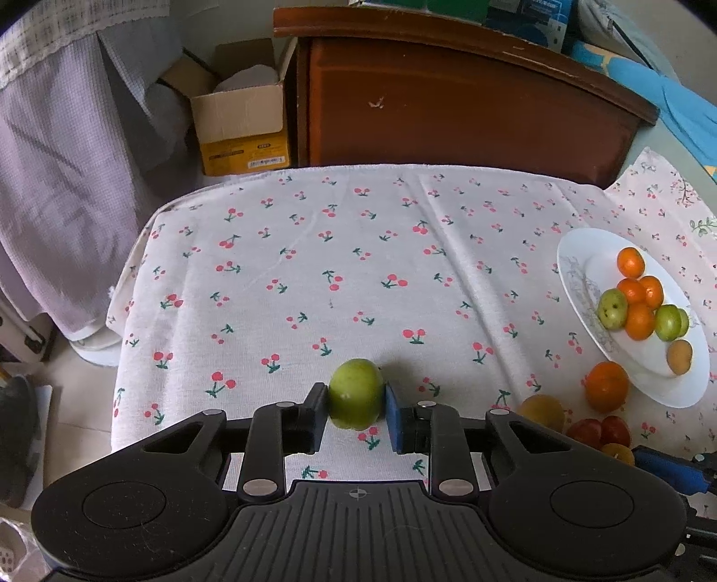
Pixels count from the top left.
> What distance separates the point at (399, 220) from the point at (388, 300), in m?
Estimated: 0.086 m.
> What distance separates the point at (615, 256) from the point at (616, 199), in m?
Estimated: 0.167 m.
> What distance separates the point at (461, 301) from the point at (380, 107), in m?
Estimated: 0.202 m.
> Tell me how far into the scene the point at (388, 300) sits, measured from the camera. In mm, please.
It's roughly 216 mm from the lens.
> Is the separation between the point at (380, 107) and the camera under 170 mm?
No
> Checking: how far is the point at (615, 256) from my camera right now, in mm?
Estimated at 267 mm.
